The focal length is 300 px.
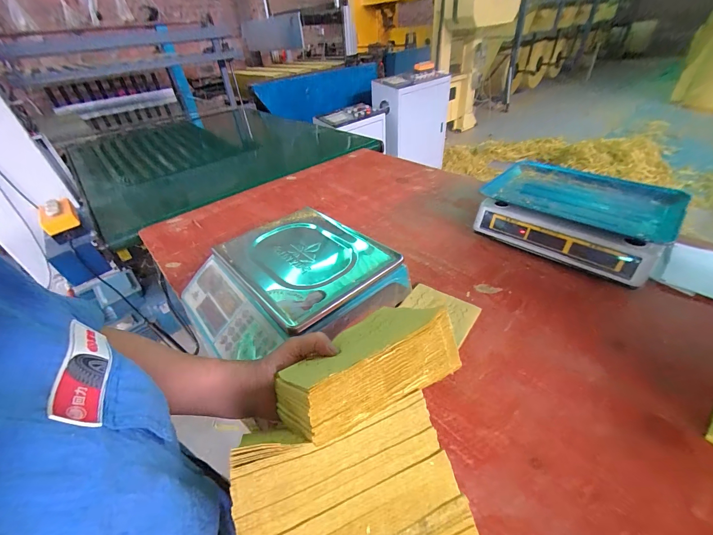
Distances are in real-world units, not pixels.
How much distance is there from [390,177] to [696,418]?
87.6cm

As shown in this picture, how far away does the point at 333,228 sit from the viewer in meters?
0.592

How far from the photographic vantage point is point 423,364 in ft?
0.930

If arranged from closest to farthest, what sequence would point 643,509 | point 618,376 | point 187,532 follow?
point 187,532, point 643,509, point 618,376

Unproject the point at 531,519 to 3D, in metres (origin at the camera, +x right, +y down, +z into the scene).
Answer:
(0.180, 0.258, 0.311)

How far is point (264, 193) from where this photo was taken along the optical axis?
99.1 centimetres

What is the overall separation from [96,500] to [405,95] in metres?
2.800

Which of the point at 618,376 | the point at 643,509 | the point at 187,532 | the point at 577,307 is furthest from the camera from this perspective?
the point at 577,307

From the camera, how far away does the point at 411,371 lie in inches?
10.84

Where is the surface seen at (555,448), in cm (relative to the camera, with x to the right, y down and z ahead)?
(23.4, 21.3, 35.7)

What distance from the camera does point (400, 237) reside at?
75.4cm

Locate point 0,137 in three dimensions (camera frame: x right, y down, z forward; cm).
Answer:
(-118.8, -43.5, 101.3)

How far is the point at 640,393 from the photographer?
0.400 m

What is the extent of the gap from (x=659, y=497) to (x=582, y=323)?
0.240 metres

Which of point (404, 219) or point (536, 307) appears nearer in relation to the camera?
point (536, 307)

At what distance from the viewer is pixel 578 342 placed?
46.8cm

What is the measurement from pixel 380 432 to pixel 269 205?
31.06 inches

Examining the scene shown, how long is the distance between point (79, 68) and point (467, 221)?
8.810 feet

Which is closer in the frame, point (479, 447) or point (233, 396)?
point (233, 396)

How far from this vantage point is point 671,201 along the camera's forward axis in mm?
585

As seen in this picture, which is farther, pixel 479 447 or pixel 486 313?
pixel 486 313

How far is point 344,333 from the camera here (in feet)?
1.196

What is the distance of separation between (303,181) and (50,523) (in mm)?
995
